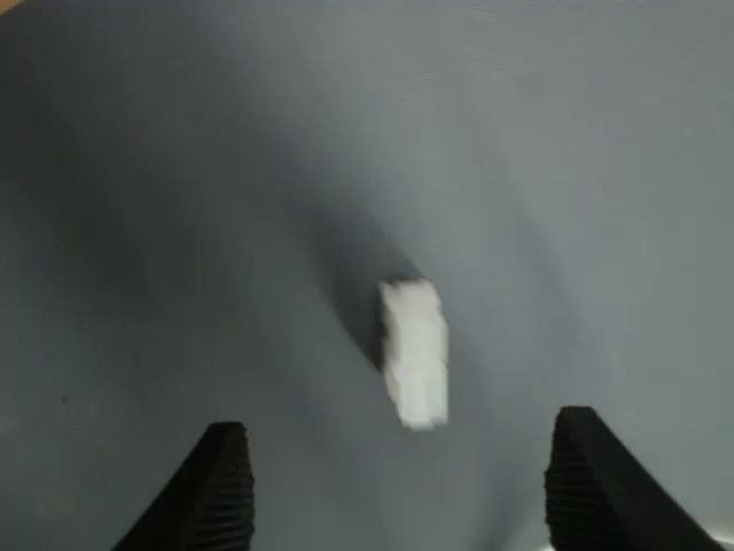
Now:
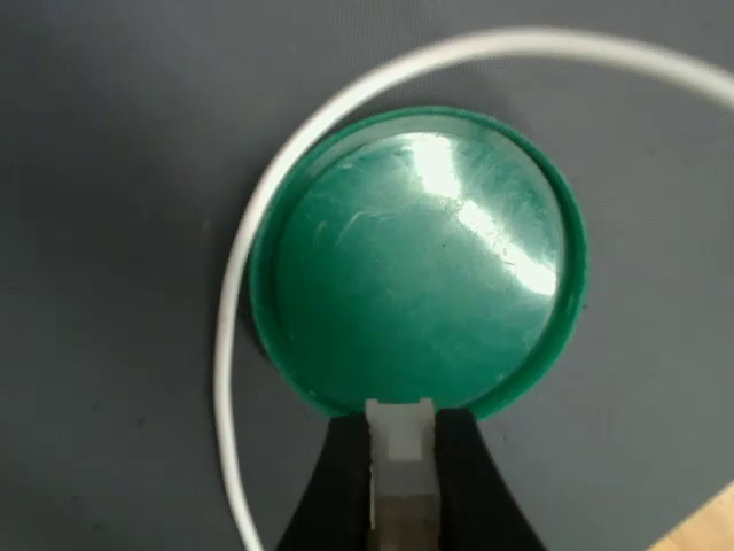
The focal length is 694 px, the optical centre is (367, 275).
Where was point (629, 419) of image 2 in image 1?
out of view
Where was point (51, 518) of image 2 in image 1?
out of view
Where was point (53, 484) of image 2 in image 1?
out of view
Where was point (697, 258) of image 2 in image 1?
out of view
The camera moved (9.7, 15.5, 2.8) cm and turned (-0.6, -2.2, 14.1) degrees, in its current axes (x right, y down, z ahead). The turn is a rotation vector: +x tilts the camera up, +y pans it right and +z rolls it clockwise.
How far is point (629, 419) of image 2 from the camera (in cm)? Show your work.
Match in image 1: out of view, so can't triangulate
Depth by eye ≈ 20.9 cm
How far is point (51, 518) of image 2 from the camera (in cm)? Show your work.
Match in image 1: out of view, so can't triangulate
Depth by eye ≈ 20.1 cm
